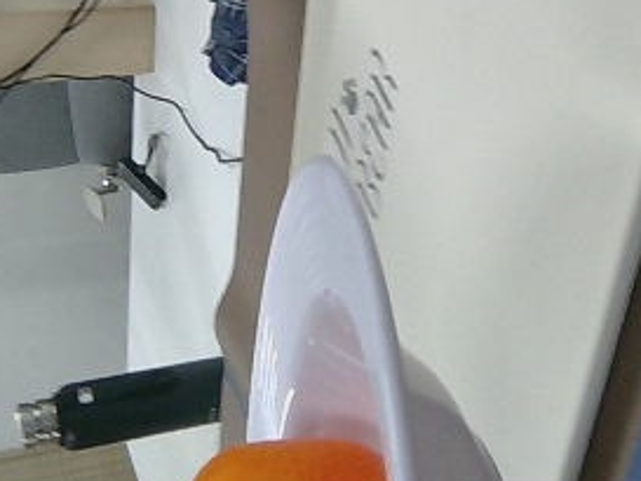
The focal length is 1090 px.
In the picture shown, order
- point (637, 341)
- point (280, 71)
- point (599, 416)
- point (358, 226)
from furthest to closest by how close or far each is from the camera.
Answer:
point (280, 71) > point (599, 416) > point (637, 341) > point (358, 226)

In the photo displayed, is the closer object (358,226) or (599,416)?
(358,226)

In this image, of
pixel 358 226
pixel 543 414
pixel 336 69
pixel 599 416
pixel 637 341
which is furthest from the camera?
pixel 336 69

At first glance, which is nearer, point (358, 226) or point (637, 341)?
point (358, 226)

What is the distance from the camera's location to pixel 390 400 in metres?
0.157

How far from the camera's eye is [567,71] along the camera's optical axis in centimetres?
38.1

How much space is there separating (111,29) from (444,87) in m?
0.919

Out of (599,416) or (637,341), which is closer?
(637,341)

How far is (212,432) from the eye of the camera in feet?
4.309

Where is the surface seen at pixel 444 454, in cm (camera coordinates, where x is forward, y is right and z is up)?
(16.1, 1.8, -3.1)

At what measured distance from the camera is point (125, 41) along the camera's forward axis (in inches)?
52.06

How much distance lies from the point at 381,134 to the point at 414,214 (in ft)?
0.151

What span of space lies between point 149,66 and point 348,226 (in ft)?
3.883

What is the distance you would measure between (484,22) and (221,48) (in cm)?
55.0

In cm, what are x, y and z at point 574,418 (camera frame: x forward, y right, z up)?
(39.5, 9.1, -6.3)

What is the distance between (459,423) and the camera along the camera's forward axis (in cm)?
17.2

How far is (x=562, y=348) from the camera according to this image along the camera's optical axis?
0.408 meters

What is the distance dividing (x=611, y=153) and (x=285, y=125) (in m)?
0.311

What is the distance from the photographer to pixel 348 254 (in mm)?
203

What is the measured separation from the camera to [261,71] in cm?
67.4

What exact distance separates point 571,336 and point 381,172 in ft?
0.524

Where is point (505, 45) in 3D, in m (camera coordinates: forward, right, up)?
(0.413, 0.072, 0.075)

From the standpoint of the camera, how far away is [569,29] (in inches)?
14.78
